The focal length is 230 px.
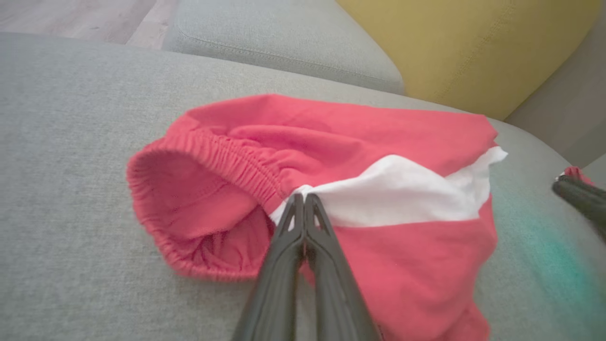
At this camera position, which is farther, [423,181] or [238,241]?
[238,241]

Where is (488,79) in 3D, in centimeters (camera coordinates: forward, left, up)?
(51.7, -43.0, 23.4)

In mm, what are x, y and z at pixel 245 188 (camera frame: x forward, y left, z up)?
(113, 28, -4)

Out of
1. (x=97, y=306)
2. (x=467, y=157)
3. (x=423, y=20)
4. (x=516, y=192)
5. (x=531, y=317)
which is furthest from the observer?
(x=423, y=20)

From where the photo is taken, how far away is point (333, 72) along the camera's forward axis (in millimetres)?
486

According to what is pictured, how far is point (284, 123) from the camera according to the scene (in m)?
0.136

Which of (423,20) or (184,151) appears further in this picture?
(423,20)

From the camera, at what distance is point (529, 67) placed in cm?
50.5

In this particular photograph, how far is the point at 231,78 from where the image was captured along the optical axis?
0.262m

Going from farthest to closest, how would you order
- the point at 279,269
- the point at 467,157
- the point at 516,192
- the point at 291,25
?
1. the point at 291,25
2. the point at 516,192
3. the point at 467,157
4. the point at 279,269

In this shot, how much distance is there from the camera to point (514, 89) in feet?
1.812

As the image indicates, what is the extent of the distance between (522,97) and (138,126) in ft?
2.749

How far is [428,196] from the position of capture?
0.106 metres

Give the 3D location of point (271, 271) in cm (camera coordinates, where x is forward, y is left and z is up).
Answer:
(6.6, 0.9, -2.6)

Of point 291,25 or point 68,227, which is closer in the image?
point 68,227

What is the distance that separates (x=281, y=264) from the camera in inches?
2.66

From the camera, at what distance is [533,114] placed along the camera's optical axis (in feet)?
1.986

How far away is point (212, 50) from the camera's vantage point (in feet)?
1.339

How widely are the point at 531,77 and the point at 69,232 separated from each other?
0.845m

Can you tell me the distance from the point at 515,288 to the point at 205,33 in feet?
1.789

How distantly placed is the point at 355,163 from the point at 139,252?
12.2cm

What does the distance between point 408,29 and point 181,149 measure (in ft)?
2.459

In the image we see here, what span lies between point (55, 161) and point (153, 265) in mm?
98
